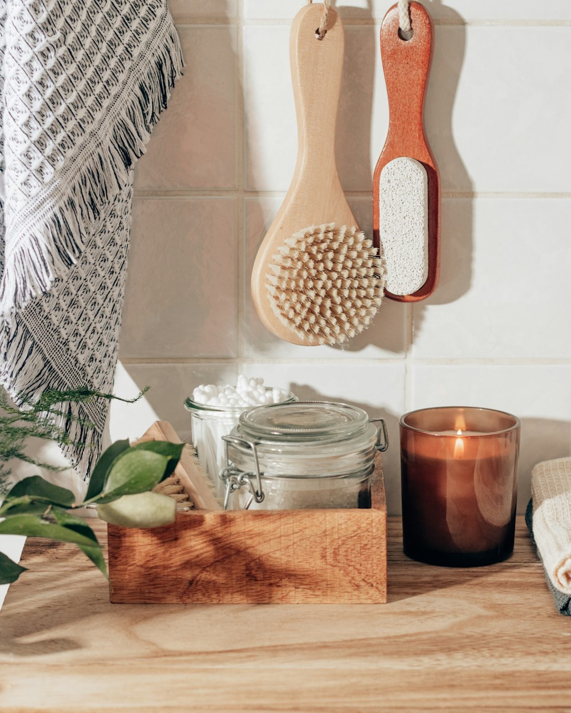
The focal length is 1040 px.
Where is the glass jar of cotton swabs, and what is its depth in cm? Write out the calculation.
Pixel: (224, 418)
Endpoints: (198, 459), (258, 376)
Size in the image = sqrt((258 - 198)^2 + (459 - 376)^2) = 102 px
Real size ≈ 8.0 cm
Depth = focal length * real size / size in the image = 1040 * 8.0 / 102 = 81.6 cm
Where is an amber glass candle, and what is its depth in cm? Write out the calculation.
Pixel: (458, 485)
Endpoints: (458, 566), (459, 406)
Size in the image = sqrt((459 - 458)^2 + (566 - 406)^2) = 160 px
Real size ≈ 11.8 cm
Depth = focal length * real size / size in the image = 1040 * 11.8 / 160 = 76.7 cm
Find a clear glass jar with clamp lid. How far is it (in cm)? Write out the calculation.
Pixel: (302, 457)
Endpoints: (222, 470), (387, 444)
Size in the image = sqrt((387 - 222)^2 + (470 - 444)^2) = 167 px
Real size ≈ 11.8 cm
Depth = focal length * real size / size in the image = 1040 * 11.8 / 167 = 73.5 cm
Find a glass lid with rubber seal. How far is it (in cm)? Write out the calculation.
Pixel: (304, 421)
Endpoints: (238, 424), (368, 420)
Size in the image = sqrt((368 - 238)^2 + (424 - 420)^2) = 130 px
Real size ≈ 9.3 cm
Depth = focal length * real size / size in the image = 1040 * 9.3 / 130 = 74.4 cm
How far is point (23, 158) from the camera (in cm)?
72.9
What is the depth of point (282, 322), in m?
0.835
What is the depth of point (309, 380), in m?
0.886
